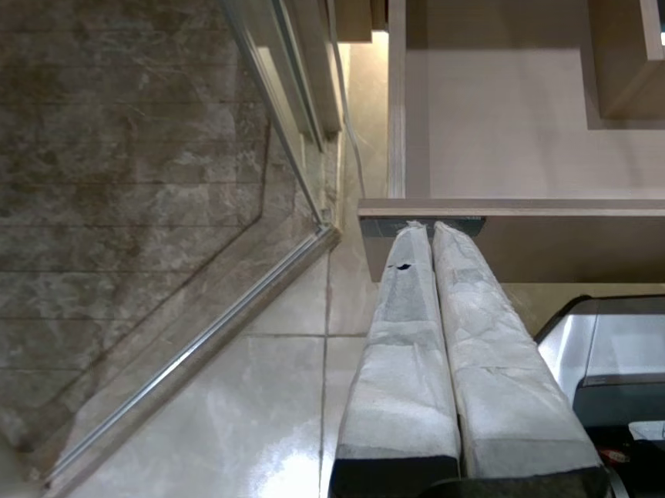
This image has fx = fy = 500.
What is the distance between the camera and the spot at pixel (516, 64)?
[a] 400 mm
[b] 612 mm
[b] 612 mm
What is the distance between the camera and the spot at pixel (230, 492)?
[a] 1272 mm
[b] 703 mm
[b] 703 mm
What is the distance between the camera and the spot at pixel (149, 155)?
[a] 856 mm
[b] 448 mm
[a] 856 mm
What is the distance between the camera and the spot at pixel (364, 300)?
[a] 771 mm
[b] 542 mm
[a] 771 mm
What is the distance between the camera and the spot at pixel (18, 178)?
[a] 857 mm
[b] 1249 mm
[a] 857 mm
